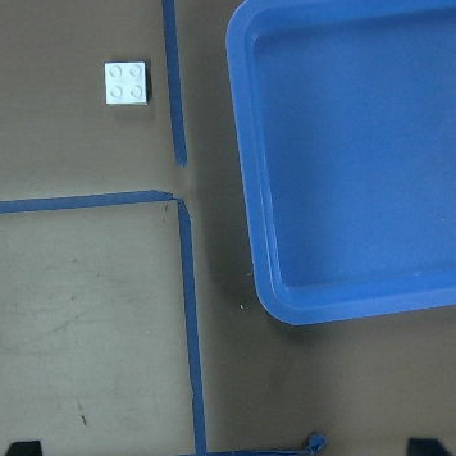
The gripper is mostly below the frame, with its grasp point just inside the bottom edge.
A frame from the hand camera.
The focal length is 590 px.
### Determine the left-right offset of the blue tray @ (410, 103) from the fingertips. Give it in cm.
That's 17.7 centimetres to the right.

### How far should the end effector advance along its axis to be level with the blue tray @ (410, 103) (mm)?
Something like 355 millimetres.

